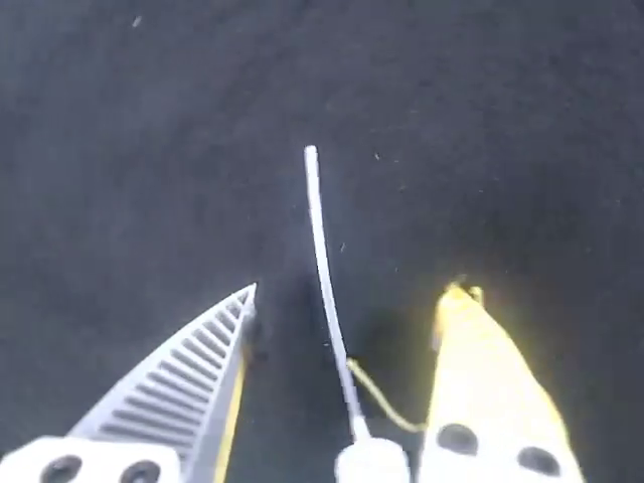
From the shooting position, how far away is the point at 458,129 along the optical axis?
148mm

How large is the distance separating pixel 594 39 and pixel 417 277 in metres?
0.095

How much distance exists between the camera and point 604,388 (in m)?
0.165

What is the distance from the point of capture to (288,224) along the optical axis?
0.150 m

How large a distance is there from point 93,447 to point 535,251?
5.59 inches

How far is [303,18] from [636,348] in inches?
6.37

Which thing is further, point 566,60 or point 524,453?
point 566,60

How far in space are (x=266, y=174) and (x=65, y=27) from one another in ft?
0.239

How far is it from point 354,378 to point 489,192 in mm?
78

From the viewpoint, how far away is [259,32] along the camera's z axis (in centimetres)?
14.0

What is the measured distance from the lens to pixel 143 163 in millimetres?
144

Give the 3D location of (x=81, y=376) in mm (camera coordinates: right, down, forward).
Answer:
(-77, 47, 153)

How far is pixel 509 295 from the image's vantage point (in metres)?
0.158

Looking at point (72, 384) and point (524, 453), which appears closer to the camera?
point (524, 453)

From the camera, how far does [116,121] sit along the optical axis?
0.464 ft

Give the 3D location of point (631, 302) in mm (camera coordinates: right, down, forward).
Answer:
(113, 24, 161)

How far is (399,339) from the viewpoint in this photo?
0.517 feet

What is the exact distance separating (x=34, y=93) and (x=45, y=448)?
0.362 ft

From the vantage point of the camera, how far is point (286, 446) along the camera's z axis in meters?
0.161

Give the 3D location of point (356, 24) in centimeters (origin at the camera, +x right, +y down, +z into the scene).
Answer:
(1.4, -6.5, 14.1)
